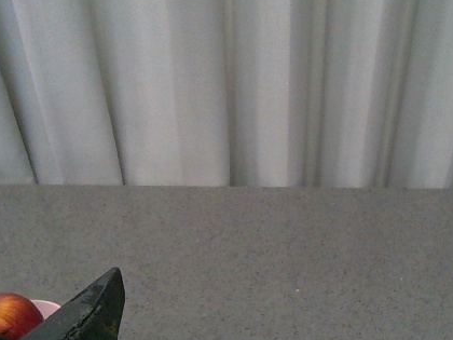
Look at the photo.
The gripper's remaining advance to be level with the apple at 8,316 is 16.7 centimeters.
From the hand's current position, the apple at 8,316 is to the left.
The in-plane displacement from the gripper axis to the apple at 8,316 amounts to 20.9 centimeters to the left and 19.7 centimeters down.
